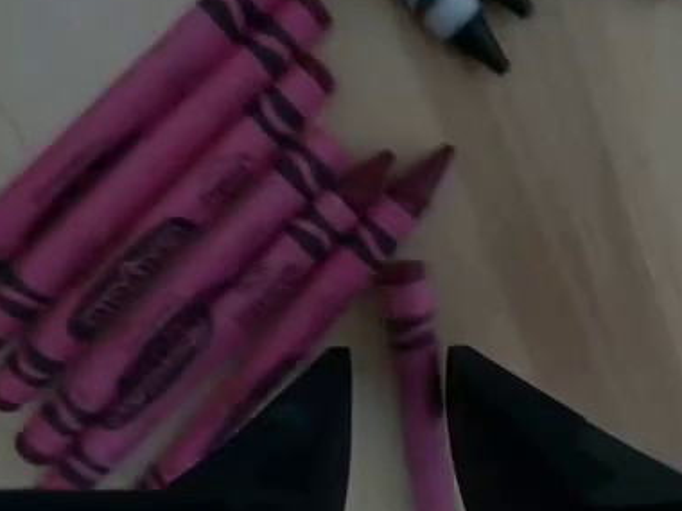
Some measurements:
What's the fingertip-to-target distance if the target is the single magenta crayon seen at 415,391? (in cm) 0.6 cm
